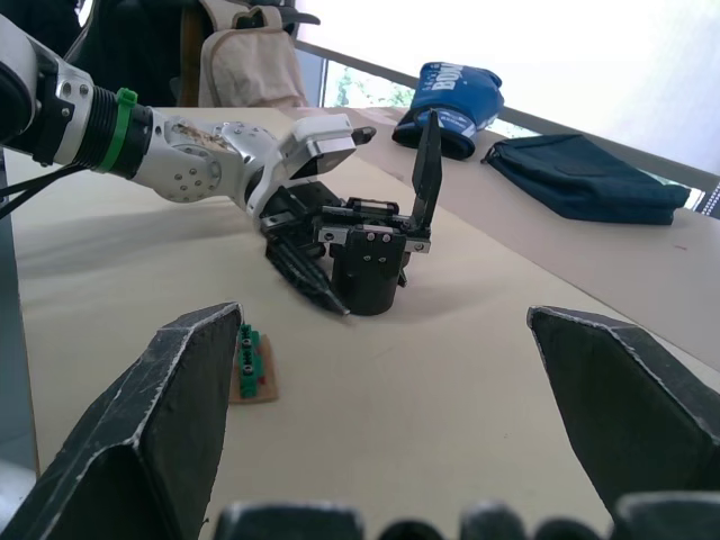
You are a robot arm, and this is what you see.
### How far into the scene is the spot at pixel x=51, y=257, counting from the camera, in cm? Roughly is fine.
It's 31 cm away.

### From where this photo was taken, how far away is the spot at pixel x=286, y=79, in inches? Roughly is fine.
About 39 in from the camera.

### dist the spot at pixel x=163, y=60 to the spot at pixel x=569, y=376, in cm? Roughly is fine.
110 cm or so.

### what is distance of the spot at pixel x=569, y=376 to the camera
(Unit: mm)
The spot at pixel x=569, y=376 sits about 88 mm away.

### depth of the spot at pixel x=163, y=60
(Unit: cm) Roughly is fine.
About 96 cm.

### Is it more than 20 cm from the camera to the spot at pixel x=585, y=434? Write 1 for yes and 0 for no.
0

